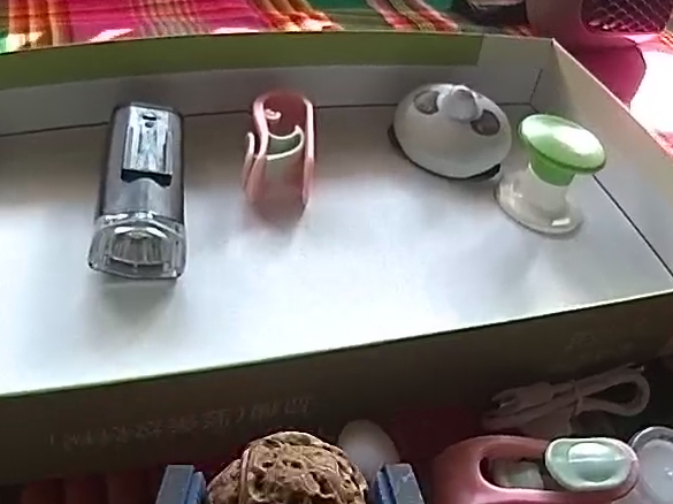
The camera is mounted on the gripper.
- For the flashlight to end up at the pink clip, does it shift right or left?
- right
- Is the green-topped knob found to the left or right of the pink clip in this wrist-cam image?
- right
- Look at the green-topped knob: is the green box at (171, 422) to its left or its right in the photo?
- left
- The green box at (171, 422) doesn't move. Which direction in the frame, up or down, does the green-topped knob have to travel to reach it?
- down
